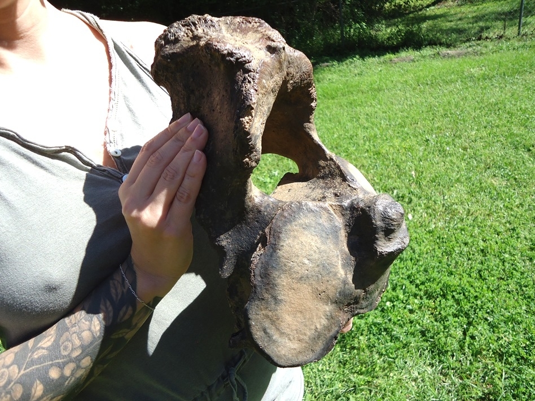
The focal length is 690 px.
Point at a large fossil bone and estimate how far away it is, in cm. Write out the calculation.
Position in the image: (307, 210)
Edges: (205, 15), (332, 345)
Apparent size = √((332 - 205)² + (345 - 15)²) = 354 px
True size ≈ 32.0 cm
Distance from the camera = focal length · true size / apparent size = 690 · 32.0 / 354 = 62.4 cm
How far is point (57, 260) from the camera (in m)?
0.603
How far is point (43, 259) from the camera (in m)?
0.600
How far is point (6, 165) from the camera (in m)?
0.592
